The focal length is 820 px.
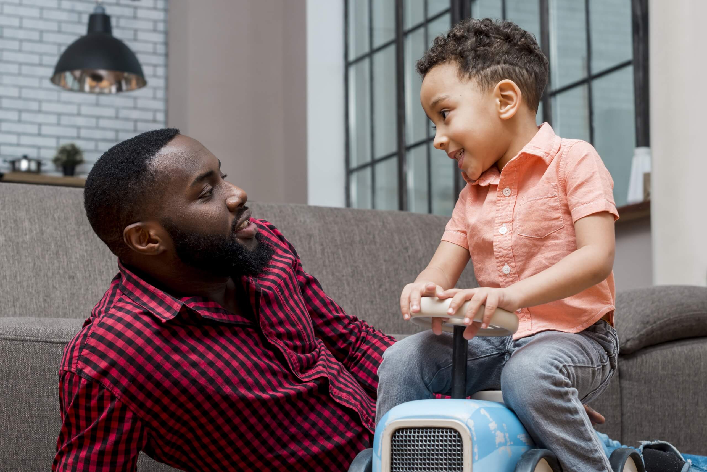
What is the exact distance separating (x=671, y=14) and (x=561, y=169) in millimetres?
1732

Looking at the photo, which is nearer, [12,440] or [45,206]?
[12,440]

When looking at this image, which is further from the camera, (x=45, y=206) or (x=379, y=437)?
(x=45, y=206)

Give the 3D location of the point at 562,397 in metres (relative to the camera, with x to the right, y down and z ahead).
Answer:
(0.27, 0.21, 1.06)

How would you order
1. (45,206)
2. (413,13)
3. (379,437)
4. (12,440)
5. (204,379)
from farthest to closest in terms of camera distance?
1. (413,13)
2. (45,206)
3. (12,440)
4. (204,379)
5. (379,437)

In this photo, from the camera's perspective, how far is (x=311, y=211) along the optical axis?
7.79 feet

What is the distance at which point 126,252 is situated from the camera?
135 cm

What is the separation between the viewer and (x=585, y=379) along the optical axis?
1.13 m

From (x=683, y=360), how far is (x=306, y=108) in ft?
12.3

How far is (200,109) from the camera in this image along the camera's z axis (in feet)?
17.5

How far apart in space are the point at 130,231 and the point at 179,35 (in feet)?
14.9

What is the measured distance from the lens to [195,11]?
5.43 m

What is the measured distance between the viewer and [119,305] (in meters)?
1.25

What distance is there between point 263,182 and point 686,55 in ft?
11.1

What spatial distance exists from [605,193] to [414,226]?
135 cm

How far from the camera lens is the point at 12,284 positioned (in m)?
1.93

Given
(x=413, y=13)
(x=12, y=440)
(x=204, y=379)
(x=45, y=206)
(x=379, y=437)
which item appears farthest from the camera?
(x=413, y=13)

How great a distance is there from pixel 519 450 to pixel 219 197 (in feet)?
2.06

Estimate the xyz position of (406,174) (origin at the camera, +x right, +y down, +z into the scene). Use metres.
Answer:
(0.33, -0.37, 4.97)

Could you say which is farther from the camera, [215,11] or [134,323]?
[215,11]

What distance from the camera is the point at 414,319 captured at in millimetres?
1114

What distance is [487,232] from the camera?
1239 mm

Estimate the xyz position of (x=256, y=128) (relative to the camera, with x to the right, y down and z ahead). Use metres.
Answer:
(-0.66, -0.73, 5.53)
